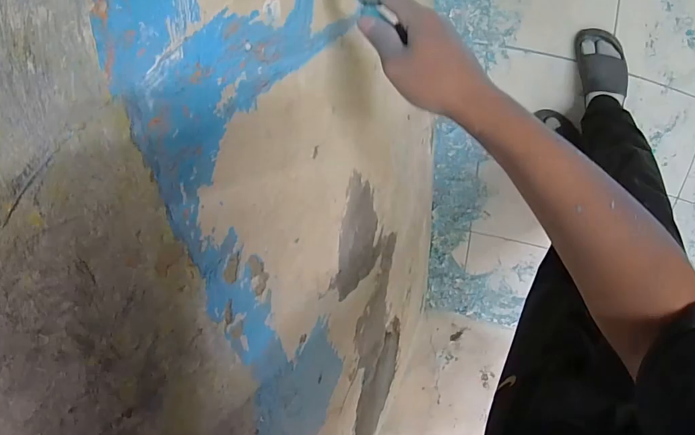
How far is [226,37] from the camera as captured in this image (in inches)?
10.12

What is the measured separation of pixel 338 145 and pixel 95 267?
0.33 metres

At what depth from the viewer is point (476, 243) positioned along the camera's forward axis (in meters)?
1.30

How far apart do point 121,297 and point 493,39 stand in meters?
0.96

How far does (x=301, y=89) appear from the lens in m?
0.37

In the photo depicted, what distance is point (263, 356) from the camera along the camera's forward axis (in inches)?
14.96

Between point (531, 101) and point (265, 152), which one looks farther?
point (531, 101)

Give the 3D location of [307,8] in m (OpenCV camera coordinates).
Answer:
(-0.035, -0.194, 0.347)

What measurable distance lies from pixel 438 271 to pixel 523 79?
0.76 m

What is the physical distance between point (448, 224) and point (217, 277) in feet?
3.58

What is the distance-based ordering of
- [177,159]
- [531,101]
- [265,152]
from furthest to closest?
[531,101] → [265,152] → [177,159]

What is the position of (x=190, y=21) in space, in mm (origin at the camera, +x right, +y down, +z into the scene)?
(-93, -123, 221)

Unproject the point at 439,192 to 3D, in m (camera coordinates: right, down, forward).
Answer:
(0.277, -0.078, 1.235)

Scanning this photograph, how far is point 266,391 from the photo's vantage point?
1.288 feet

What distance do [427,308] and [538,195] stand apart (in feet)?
4.48

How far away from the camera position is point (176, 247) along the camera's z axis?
0.799 ft

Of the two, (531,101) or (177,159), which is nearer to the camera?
(177,159)

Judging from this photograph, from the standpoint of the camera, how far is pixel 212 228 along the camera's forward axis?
27.9cm

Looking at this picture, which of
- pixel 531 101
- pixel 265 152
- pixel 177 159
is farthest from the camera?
pixel 531 101

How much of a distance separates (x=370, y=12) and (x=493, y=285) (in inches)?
49.46

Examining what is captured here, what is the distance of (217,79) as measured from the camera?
0.26 m

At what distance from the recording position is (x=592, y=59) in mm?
783
